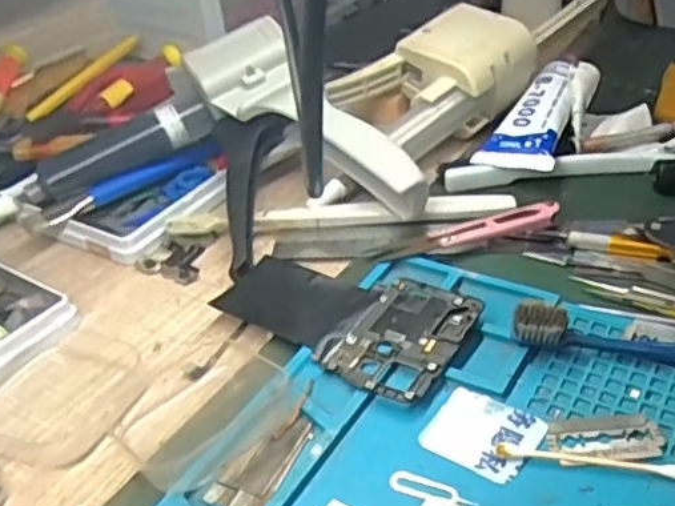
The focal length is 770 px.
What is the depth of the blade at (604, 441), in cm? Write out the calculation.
Endpoints: (544, 437), (666, 437)
Actual span: about 4.6 cm
Span in the image = 666 - 544 = 122 px
Distance = focal length * actual span / span in the image = 770 * 4.6 / 122 = 29.0 cm
